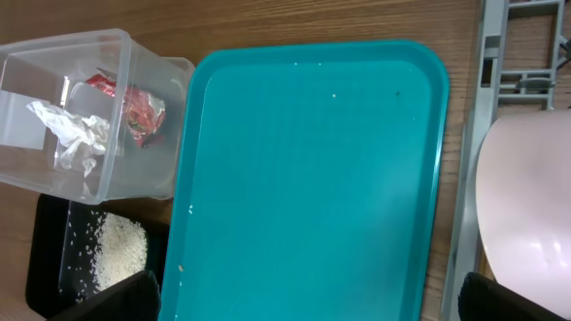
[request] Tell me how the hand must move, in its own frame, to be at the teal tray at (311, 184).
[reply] right 2 millimeters, then down 77 millimeters, then forward 224 millimeters
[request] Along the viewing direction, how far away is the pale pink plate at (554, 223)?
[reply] 136 millimeters
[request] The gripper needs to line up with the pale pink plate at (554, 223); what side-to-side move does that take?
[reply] right 107 millimeters
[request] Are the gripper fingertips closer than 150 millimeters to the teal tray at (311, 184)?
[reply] no
